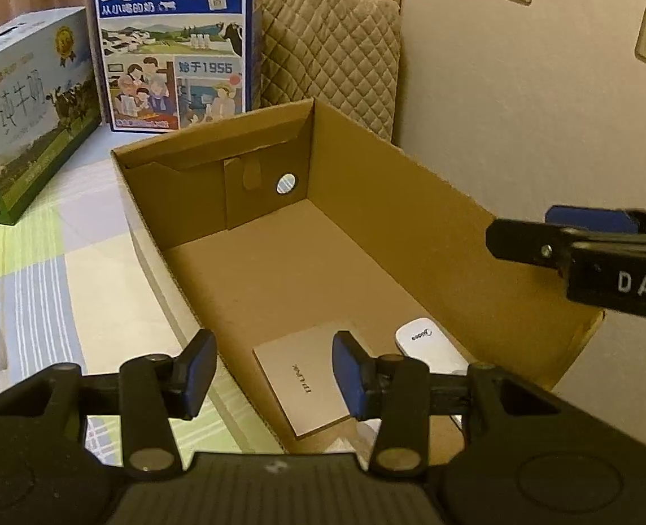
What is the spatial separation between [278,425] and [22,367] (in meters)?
0.22

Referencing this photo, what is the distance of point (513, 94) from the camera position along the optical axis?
68.8 cm

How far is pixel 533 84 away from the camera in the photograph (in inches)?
25.31

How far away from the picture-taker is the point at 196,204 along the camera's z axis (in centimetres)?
38.7

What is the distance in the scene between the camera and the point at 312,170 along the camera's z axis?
0.45 m

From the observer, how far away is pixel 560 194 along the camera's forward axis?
2.270 feet

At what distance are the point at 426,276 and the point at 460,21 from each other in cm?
61.2

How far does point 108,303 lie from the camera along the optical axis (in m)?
0.35

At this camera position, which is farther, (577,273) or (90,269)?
(90,269)

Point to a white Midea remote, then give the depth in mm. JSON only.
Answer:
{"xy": [428, 341], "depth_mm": 341}

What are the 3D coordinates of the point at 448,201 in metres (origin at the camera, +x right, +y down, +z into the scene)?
(0.097, -0.046, 0.313)

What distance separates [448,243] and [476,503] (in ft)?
0.96

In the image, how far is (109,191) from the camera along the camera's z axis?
1.517ft

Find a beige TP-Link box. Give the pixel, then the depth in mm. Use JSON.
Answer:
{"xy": [304, 385], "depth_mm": 308}

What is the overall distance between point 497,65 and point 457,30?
11.1 centimetres

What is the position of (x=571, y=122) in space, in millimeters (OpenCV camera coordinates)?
(442, -233, 616)

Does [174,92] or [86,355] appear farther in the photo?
[174,92]

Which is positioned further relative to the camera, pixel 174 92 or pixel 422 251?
pixel 174 92

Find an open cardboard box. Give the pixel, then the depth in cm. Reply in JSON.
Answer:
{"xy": [401, 192], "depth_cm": 35.4}

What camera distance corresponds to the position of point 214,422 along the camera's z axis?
0.945 feet
